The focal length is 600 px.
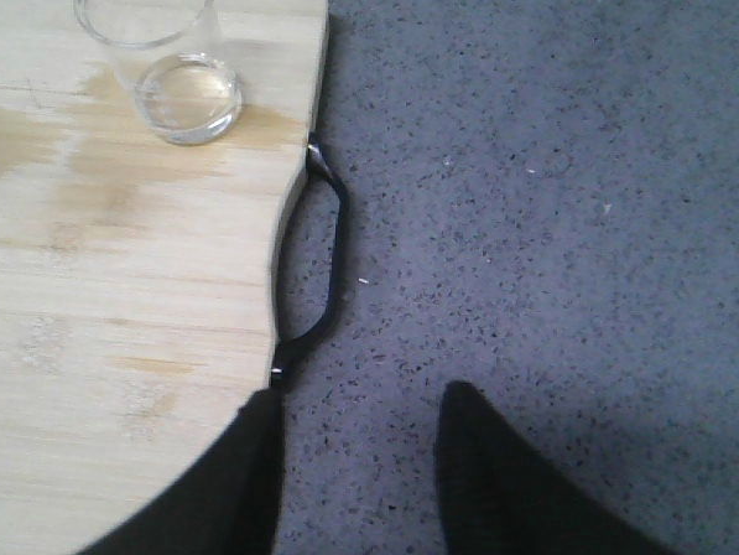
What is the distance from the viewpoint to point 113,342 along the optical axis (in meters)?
0.226

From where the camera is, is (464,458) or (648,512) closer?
(464,458)

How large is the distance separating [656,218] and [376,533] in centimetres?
17.6

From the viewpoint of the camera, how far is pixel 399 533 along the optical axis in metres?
0.215

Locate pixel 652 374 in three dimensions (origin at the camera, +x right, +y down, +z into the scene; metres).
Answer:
(0.110, 0.038, 0.239)

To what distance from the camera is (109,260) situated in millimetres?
239

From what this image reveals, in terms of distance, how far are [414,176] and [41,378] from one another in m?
0.170

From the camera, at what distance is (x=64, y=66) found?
0.280 metres

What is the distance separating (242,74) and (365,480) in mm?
184

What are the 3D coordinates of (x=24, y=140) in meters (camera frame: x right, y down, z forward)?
(-0.149, -0.059, 0.263)

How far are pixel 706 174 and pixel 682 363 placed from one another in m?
0.092

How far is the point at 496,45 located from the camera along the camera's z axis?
30.7 centimetres

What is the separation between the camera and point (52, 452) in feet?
0.692

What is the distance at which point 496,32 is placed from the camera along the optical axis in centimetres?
31.1

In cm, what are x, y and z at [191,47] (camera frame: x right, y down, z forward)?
(-6.4, -8.2, 21.7)

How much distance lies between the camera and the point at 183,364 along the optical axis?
8.75 inches

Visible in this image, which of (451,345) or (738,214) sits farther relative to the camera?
(738,214)

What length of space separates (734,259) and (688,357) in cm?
5.1

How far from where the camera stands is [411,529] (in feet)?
0.708

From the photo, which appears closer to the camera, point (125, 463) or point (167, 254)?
point (125, 463)

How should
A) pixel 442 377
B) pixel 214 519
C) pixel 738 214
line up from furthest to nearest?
pixel 738 214, pixel 442 377, pixel 214 519

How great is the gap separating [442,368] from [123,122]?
174 mm

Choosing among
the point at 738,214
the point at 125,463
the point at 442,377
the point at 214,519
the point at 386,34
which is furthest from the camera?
the point at 386,34
